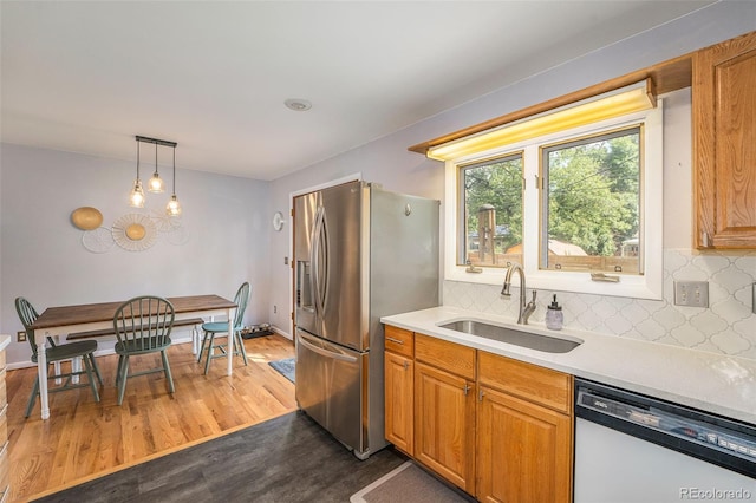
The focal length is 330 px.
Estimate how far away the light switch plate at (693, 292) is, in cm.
151.0
